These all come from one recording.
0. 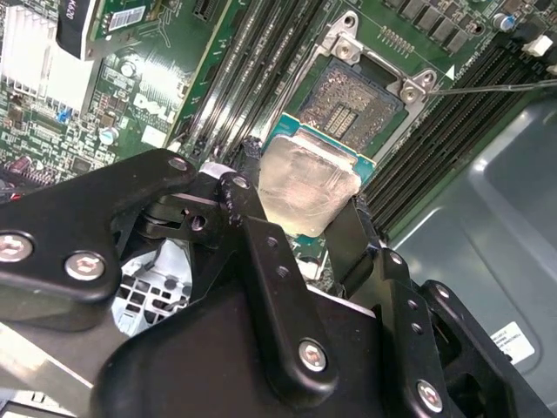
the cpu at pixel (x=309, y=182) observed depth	14.3 centimetres
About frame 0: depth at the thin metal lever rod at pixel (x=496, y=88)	19.4 centimetres
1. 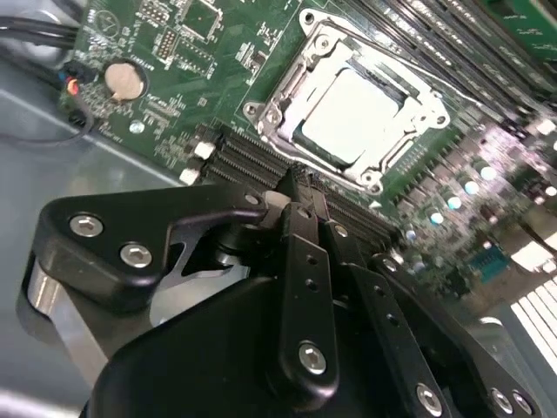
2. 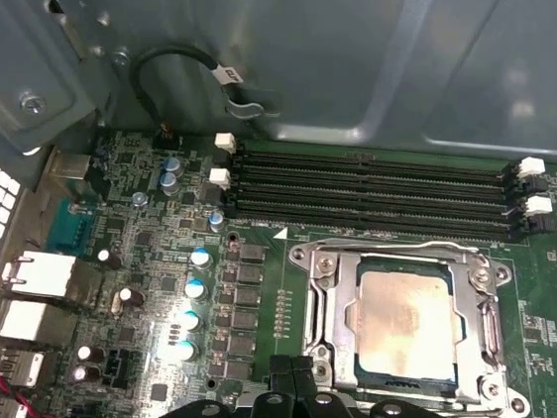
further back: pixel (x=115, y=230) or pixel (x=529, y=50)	pixel (x=115, y=230)
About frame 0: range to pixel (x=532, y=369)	14.5 centimetres
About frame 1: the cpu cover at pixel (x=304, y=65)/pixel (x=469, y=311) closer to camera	the cpu cover at pixel (x=304, y=65)
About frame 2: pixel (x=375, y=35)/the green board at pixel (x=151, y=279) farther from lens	the green board at pixel (x=151, y=279)
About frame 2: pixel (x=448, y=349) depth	16.1 centimetres
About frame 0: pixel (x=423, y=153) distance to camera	21.9 centimetres
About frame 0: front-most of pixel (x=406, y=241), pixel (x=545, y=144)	pixel (x=545, y=144)
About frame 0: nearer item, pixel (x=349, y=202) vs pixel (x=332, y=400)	pixel (x=332, y=400)
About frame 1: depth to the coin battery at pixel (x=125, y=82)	18.5 centimetres
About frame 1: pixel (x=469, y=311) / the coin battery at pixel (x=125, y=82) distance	27.1 centimetres
